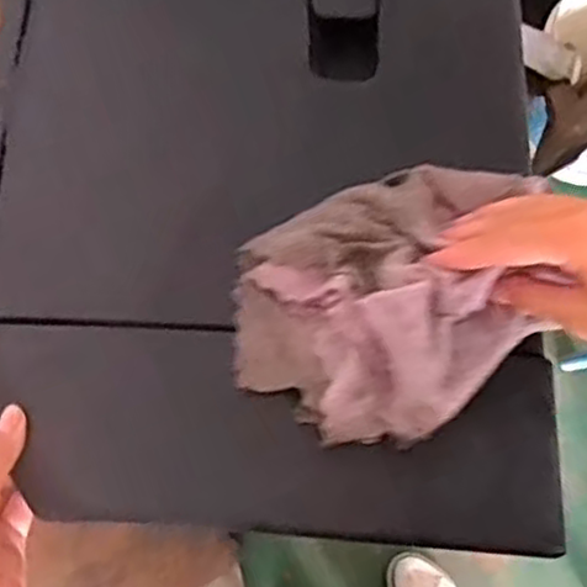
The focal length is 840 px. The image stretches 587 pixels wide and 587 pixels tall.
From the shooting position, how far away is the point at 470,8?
0.494 metres

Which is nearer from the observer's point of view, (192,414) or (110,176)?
(192,414)

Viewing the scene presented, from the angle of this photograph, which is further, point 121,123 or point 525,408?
point 121,123

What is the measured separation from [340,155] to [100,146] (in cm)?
15.2

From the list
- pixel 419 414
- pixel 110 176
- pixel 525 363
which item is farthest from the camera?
pixel 110 176

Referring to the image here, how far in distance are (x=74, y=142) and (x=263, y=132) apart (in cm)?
12.2

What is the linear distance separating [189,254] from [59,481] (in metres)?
0.143

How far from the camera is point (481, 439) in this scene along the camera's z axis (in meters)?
0.423

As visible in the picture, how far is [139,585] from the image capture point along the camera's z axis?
0.612m

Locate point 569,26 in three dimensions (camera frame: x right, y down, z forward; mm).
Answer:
(459, -445, 1404)

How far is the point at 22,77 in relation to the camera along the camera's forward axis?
1.863 ft

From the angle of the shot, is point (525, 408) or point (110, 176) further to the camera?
point (110, 176)

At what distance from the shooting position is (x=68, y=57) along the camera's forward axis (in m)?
0.556

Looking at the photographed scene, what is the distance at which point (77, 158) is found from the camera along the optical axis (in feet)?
1.724

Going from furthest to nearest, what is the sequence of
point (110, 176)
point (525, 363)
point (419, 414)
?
point (110, 176), point (525, 363), point (419, 414)

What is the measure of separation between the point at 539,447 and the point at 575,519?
96.3 centimetres

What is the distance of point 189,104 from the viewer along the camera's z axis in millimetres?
531

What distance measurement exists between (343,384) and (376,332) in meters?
0.031

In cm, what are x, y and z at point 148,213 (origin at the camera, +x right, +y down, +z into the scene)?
(-8.6, -4.7, 49.7)

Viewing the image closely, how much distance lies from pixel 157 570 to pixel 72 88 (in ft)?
1.144

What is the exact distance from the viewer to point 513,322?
16.57 inches

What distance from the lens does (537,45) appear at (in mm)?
1206

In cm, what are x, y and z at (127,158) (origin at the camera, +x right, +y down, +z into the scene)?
(-10.3, -8.3, 51.7)
